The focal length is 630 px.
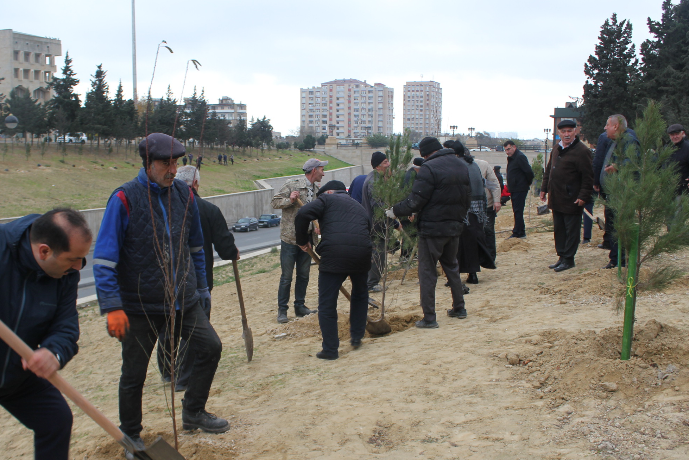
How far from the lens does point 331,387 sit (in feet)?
15.7

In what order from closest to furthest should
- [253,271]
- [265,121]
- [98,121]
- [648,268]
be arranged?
[648,268]
[253,271]
[98,121]
[265,121]

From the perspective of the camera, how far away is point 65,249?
263cm

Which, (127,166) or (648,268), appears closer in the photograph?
(648,268)

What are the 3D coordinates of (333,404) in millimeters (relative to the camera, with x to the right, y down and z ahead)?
(-79, 1228, 4357)

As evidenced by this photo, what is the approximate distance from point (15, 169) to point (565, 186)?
1321 inches

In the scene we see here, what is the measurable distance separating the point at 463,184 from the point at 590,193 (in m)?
2.45

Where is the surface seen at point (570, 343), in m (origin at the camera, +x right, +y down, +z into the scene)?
(1.67, 0.84, 4.69)

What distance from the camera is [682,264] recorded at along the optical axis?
23.9 ft

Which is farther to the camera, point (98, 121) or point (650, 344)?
point (98, 121)

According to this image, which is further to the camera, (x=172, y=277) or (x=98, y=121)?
(x=98, y=121)

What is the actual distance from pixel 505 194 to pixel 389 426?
33.3 feet

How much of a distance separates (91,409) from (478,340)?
11.6 feet

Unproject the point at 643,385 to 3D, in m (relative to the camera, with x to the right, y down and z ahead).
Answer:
(1.83, 0.96, 3.90)

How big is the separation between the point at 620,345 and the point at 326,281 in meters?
2.38

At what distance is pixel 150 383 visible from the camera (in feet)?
18.3

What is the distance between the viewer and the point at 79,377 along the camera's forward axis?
596cm

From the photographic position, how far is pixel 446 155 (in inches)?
250

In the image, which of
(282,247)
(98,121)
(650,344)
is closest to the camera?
(650,344)

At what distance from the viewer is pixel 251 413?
14.5ft

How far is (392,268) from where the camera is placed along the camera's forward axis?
911cm

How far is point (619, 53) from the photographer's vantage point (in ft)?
148

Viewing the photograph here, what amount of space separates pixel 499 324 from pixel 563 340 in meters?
1.09
